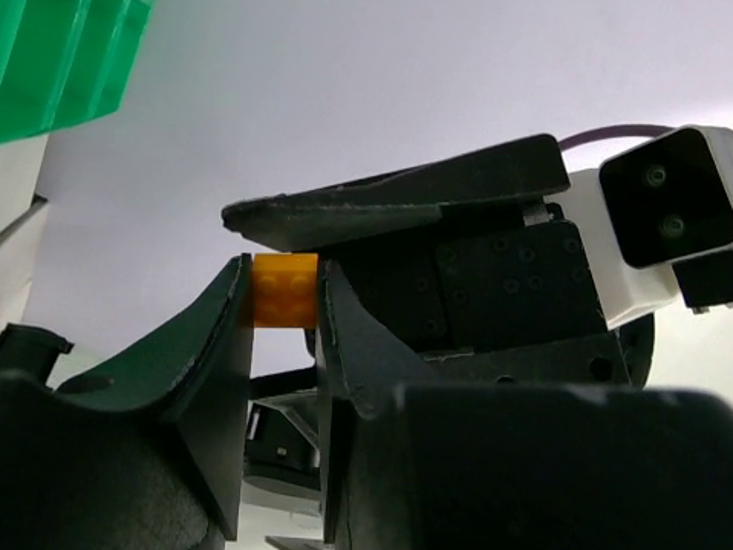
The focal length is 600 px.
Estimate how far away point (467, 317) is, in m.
0.21
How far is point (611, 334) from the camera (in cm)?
18.9
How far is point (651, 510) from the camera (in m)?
0.03
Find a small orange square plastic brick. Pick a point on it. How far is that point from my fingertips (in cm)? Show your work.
Where the fingertips would meet: pixel (284, 266), depth ≈ 14.9 cm
Small orange square plastic brick: pixel (285, 279), depth ≈ 14.2 cm
Forward = object depth - fingertip depth = 14.2 - 14.9 = -0.7 cm
Right of the fingertips ≈ 0.0 cm
Down from the fingertips ≈ 0.2 cm
Distance = √(forward² + right² + down²) = √((-0.7)² + 0.0² + 0.2²) = 0.7 cm
